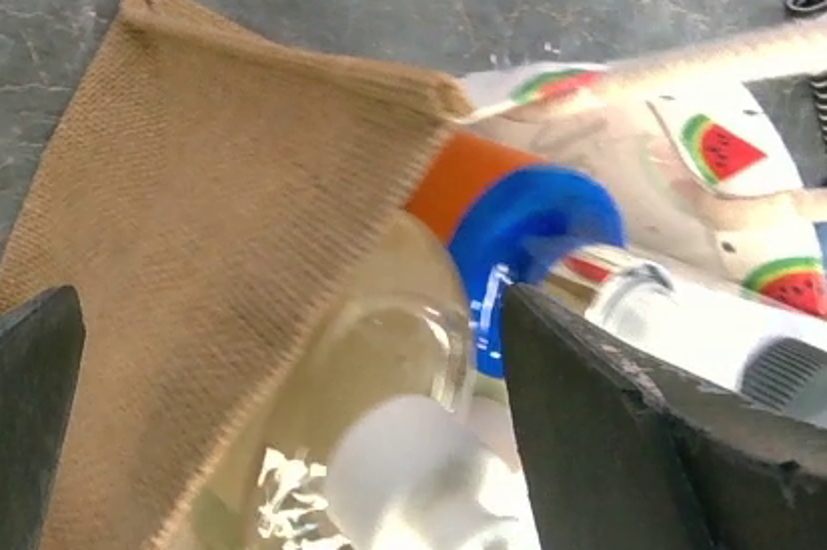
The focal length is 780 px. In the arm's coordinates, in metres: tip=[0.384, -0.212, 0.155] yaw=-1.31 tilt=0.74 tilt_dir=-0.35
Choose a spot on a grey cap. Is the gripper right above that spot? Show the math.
Grey cap: at (803, 383)
Spot straight below the gripper: (279, 295)
Offset right in the picture ≈ 0.122 m
Offset up in the picture ≈ -0.036 m
Picture right, in the arm's axes = (cos(yaw), sin(yaw)) = (cos(-1.31), sin(-1.31)) = (0.258, -0.966)
Picture up, in the arm's axes = (-sin(yaw), cos(yaw)) = (0.966, 0.258)
Move = offset right × picture right + offset up × picture up = 0.122 × (0.258, -0.966) + (-0.036) × (0.966, 0.258) = (-0.003, -0.127) m
Target = tip + move = (0.384, -0.212) + (-0.003, -0.127) = (0.381, -0.339) m
Length of the move = √((-0.003)² + (-0.127)²) = 0.127 m
Lined up (within 0.02 m)? 0.127 ≥ 0.02, so no
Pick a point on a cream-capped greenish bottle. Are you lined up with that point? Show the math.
Cream-capped greenish bottle: at (395, 337)
Spot straight below the gripper: (279, 295)
Offset right in the picture ≈ 0.020 m
Offset up in the picture ≈ -0.009 m
Picture right, in the arm's axes = (cos(yaw), sin(yaw)) = (cos(-1.31), sin(-1.31)) = (0.258, -0.966)
Picture up, in the arm's axes = (-sin(yaw), cos(yaw)) = (0.966, 0.258)
Move = offset right × picture right + offset up × picture up = 0.020 × (0.258, -0.966) + (-0.009) × (0.966, 0.258) = (-0.004, -0.022) m
Target = tip + move = (0.384, -0.212) + (-0.004, -0.022) = (0.380, -0.234) m
Length of the move = √((-0.004)² + (-0.022)²) = 0.022 m
Lined up (within 0.02 m)? 0.022 ≥ 0.02, so no
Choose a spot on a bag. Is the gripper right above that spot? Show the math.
Bag: at (221, 171)
Spot straight below the gripper: (279, 295)
Offset right in the picture ≈ 0.007 m (measured parallel to the ground, though from here the point appears left of the landing spot)
Offset up in the picture ≈ 0.014 m
Picture right, in the arm's axes = (cos(yaw), sin(yaw)) = (cos(-1.31), sin(-1.31)) = (0.258, -0.966)
Picture up, in the arm's axes = (-sin(yaw), cos(yaw)) = (0.966, 0.258)
Move = offset right × picture right + offset up × picture up = 0.007 × (0.258, -0.966) + 0.014 × (0.966, 0.258) = (0.015, -0.003) m
Target = tip + move = (0.384, -0.212) + (0.015, -0.003) = (0.399, -0.215) m
Length of the move = √(0.015² + (-0.003)²) = 0.015 m
Lined up (within 0.02 m)? 0.015 < 0.02, so yes
